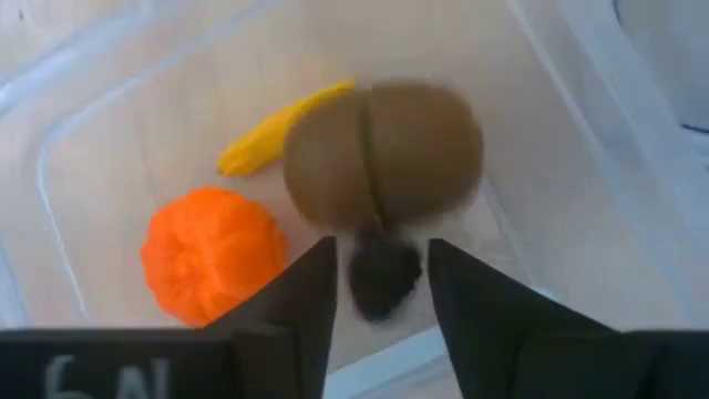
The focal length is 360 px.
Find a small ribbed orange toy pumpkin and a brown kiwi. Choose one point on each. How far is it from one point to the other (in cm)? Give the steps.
Small ribbed orange toy pumpkin: at (213, 251), depth ≈ 11.4 cm
Brown kiwi: at (382, 160), depth ≈ 10.1 cm
Offset in the image plane ≈ 5.9 cm
Depth offset = 11.4 - 10.1 = 1.3 cm
Distance = √(offset in the image plane² + depth offset²) = √(5.9² + 1.3²) = 6.0 cm
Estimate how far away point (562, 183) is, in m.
0.14
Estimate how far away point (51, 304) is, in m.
0.17
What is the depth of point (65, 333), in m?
0.04
